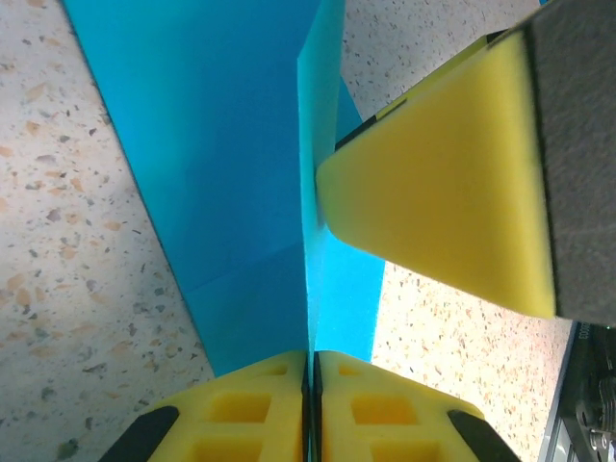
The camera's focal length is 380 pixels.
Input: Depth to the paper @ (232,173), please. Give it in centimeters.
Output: About 9.9 cm from the camera.
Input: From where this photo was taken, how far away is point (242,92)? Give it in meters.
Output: The camera is 0.102 m from point (242,92).
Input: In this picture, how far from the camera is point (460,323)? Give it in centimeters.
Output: Roughly 18.5 cm from the viewpoint.
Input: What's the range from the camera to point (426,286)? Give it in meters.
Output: Roughly 0.171 m.
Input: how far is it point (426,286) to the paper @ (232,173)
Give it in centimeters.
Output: Just about 11.1 cm.
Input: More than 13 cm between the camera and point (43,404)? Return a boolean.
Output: False
